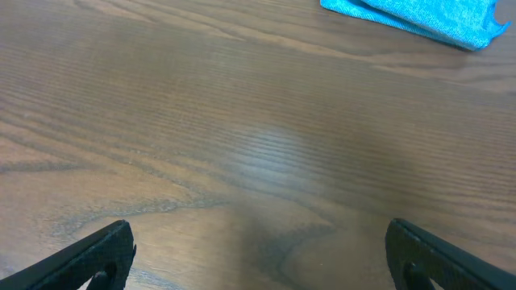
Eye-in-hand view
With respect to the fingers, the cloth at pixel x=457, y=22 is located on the right.
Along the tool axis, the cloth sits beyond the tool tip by 254 mm.
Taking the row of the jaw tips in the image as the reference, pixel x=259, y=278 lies below it.
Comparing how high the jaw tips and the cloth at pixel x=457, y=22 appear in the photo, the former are lower.
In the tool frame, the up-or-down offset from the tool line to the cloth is 74 mm up.
